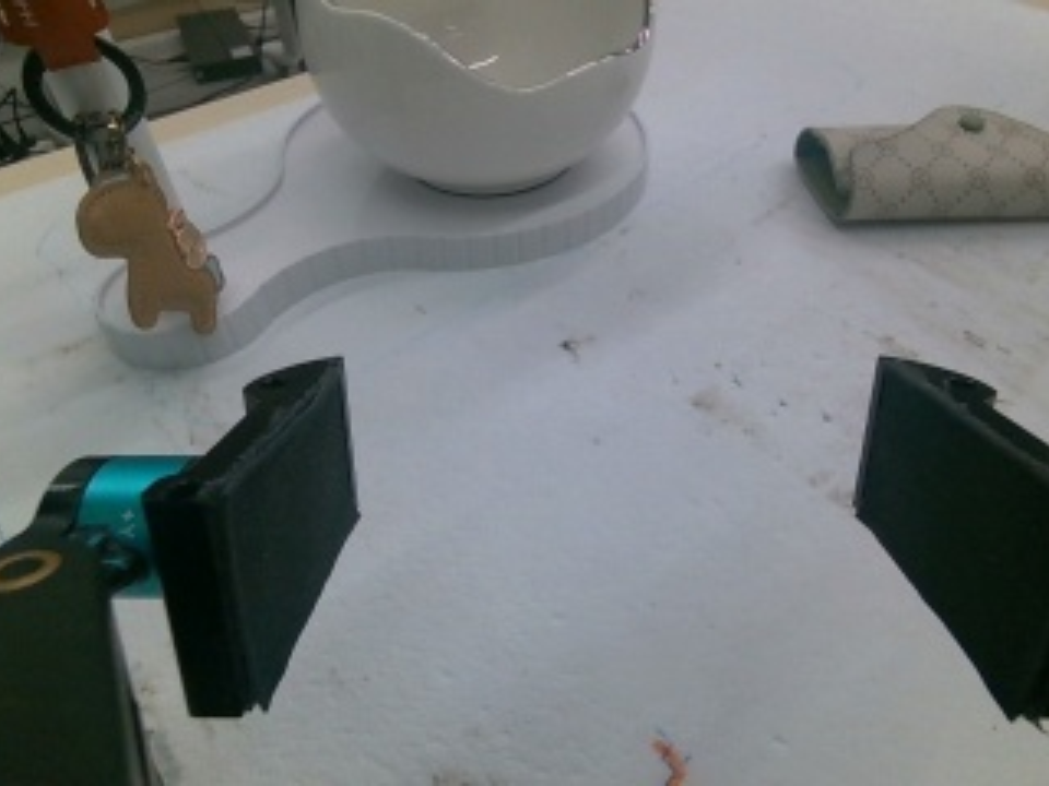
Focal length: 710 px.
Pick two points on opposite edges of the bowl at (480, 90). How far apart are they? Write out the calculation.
Actual size ≈ 11.7 cm
Opposite edges: (322, 98), (634, 98)
Apparent size = 634 − 322 = 312 px
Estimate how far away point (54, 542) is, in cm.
6.8
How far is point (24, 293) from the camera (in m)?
0.271
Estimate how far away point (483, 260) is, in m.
0.282
